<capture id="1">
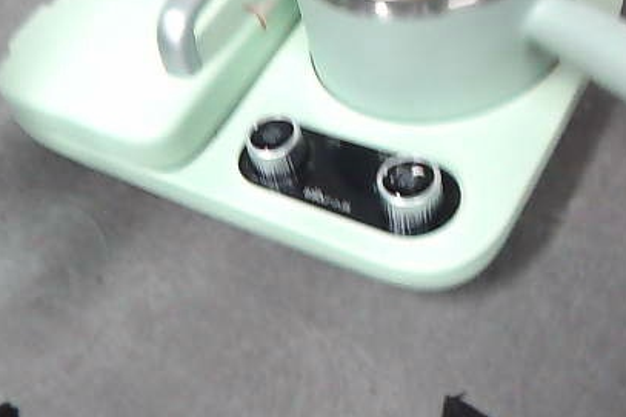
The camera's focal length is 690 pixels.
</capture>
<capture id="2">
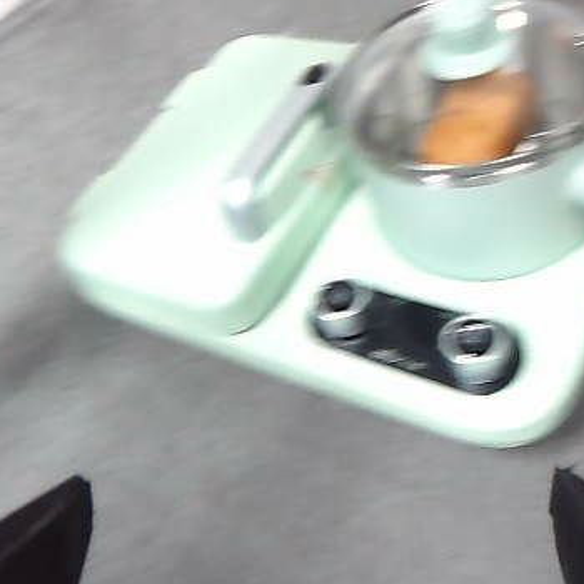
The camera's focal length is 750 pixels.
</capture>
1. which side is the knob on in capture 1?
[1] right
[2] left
1
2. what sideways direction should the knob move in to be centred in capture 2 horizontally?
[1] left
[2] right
1
